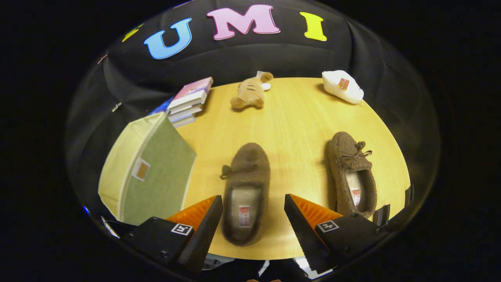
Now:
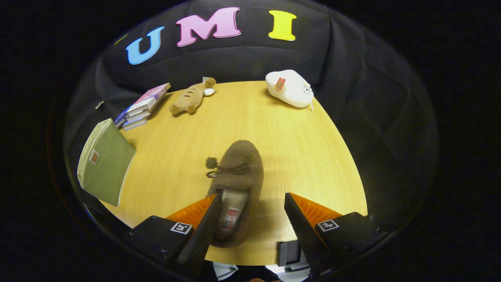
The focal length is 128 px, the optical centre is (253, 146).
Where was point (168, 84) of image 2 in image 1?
[211, 79]
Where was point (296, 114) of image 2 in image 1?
[351, 110]
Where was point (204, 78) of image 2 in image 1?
[259, 72]
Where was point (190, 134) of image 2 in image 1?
[274, 128]
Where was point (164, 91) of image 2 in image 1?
[210, 85]
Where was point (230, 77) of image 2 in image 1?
[274, 73]
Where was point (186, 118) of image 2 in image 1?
[254, 112]
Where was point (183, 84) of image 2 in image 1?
[226, 79]
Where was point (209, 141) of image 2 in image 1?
[302, 134]
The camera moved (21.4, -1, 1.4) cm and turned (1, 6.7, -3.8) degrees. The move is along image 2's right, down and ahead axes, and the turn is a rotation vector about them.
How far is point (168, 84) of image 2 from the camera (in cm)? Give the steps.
Same point in image 1: (211, 79)
Lens distortion: too large to triangulate
Depth by eye: about 50.5 cm
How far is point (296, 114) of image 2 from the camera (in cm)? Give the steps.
Same point in image 1: (351, 110)
Lens distortion: too large to triangulate
Depth by eye: about 39.1 cm
